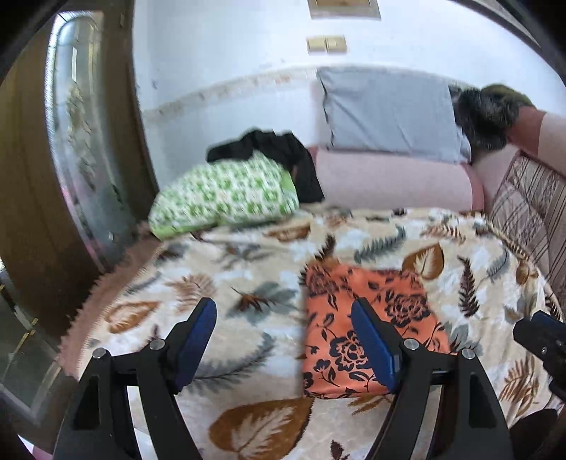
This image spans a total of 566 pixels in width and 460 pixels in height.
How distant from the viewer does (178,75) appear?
827mm

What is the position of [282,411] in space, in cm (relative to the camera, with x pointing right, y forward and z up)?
(0.1, 24.5, -24.3)

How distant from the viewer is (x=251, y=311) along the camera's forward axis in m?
0.420

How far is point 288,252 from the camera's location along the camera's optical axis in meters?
0.586

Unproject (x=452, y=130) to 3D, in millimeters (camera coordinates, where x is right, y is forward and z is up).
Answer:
(720, 611, 477)

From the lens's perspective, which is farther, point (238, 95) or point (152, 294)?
point (238, 95)

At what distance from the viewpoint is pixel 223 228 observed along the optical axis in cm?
70.1

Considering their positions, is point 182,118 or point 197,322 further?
point 182,118

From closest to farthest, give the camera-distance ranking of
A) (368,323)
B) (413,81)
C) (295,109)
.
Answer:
(368,323) → (413,81) → (295,109)

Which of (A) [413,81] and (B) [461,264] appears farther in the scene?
(A) [413,81]

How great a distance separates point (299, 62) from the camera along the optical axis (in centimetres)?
72.4

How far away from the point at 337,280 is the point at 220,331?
0.819 ft

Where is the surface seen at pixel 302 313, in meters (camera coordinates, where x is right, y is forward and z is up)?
(0.040, 0.408, -0.137)

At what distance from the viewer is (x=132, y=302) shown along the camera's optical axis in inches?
17.67

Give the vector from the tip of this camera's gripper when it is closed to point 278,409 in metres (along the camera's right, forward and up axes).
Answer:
(-0.005, 0.117, -0.206)

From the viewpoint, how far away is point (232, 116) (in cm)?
93.5

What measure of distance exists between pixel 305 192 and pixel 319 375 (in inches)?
23.72

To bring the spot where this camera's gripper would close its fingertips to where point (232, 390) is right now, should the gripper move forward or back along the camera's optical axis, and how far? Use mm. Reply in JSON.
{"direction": "forward", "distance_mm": 147}

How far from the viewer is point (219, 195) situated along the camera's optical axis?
641 mm

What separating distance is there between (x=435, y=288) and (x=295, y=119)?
881 millimetres

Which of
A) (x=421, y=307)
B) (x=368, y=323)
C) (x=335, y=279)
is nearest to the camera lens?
(x=368, y=323)

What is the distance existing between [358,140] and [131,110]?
121.4cm

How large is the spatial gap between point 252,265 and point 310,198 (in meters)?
0.334

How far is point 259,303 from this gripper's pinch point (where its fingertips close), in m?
0.324

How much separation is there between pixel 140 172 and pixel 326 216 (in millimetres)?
1064

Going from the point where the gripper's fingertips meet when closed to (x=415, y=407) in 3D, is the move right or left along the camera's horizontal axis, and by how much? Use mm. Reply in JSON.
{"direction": "right", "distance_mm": 41}

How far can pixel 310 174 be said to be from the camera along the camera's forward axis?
738 mm
